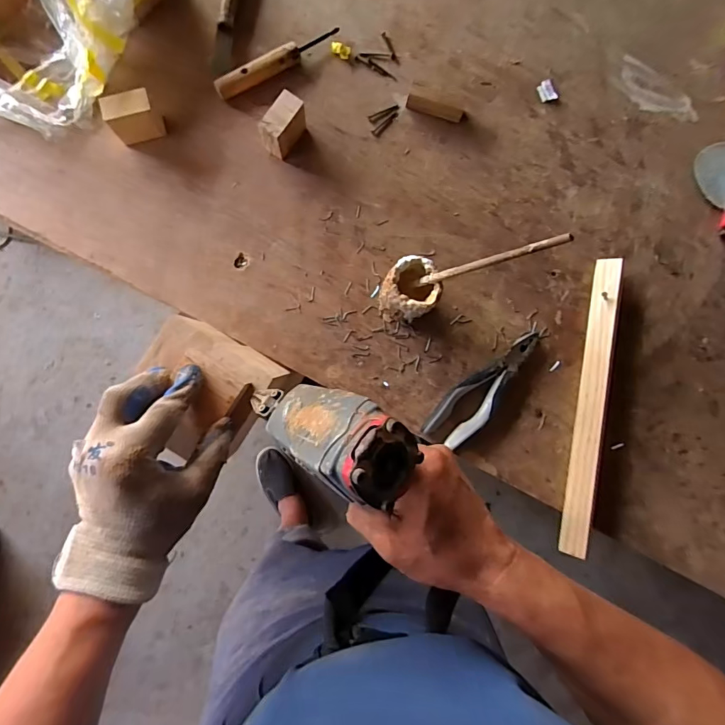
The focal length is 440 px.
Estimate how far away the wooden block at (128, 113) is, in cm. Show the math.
Edge pixels: (107, 126), (158, 112)
Physical size across the line of sight ≈ 6.8 cm
Apparent size = √((158 - 107)² + (126 - 112)²) = 53 px
Depth = focal length × physical size / apparent size = 440 × 6.8 / 53 = 56.5 cm
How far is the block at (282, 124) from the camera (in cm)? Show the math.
Edge pixels: (302, 100), (266, 149)
Physical size across the line of sight ≈ 8.1 cm
Apparent size = √((302 - 266)² + (149 - 100)²) = 61 px
Depth = focal length × physical size / apparent size = 440 × 8.1 / 61 = 58.4 cm
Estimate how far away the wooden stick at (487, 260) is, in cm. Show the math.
Edge pixels: (416, 283), (573, 237)
Physical size across the line of sight ≈ 16.5 cm
Apparent size = √((573 - 416)² + (283 - 237)²) = 164 px
Depth = focal length × physical size / apparent size = 440 × 16.5 / 164 = 44.3 cm
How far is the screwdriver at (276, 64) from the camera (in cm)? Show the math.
Edge pixels: (216, 92), (339, 30)
Physical size across the line of sight ≈ 18.7 cm
Apparent size = √((339 - 216)² + (92 - 30)²) = 138 px
Depth = focal length × physical size / apparent size = 440 × 18.7 / 138 = 59.6 cm
